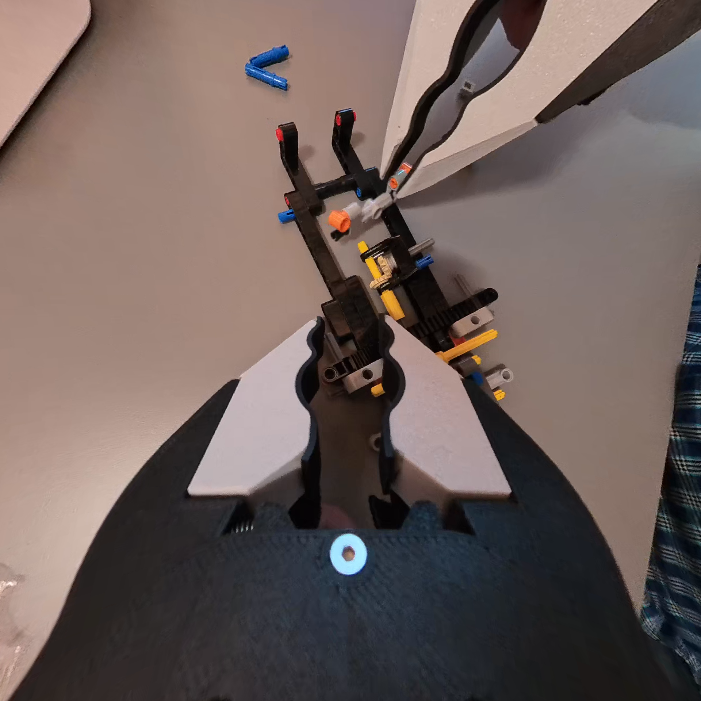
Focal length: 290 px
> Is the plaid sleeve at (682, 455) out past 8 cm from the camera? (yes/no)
Yes
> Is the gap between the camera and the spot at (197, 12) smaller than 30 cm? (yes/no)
Yes
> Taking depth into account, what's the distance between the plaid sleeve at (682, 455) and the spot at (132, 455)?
30.7 cm
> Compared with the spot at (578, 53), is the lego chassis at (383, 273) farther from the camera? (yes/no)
Yes
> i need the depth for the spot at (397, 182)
15.1 cm
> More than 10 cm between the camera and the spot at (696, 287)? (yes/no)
Yes
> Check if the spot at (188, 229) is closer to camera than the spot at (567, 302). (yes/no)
Yes
